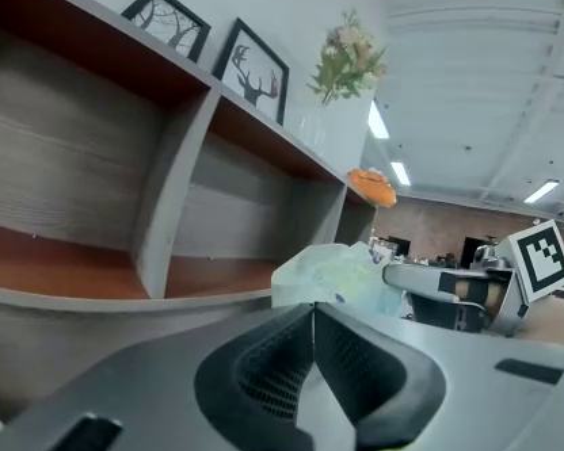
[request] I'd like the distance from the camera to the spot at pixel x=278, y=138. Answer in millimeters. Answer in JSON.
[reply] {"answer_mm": 257}
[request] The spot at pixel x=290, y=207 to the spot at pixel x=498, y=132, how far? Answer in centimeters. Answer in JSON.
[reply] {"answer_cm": 331.0}
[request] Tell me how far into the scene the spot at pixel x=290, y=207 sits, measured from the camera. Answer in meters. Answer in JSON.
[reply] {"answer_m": 0.489}
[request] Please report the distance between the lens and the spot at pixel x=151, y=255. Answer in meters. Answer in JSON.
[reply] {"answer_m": 0.195}
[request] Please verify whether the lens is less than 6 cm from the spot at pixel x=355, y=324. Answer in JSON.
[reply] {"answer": false}
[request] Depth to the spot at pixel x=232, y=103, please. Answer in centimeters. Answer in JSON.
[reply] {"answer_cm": 18.9}
